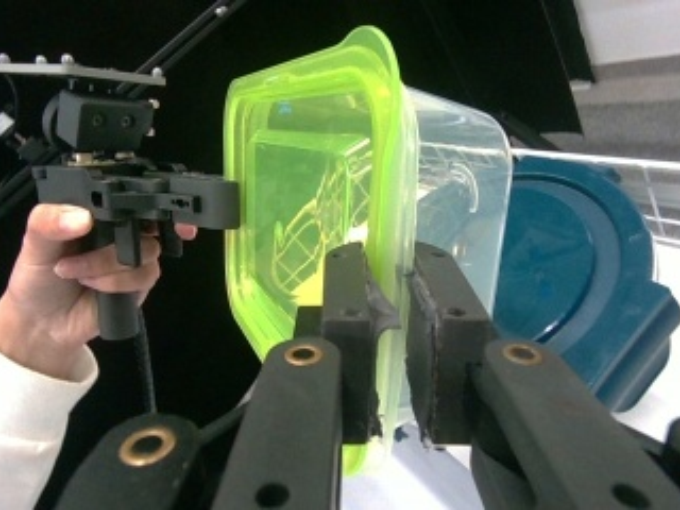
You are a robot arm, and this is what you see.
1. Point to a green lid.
x=392, y=168
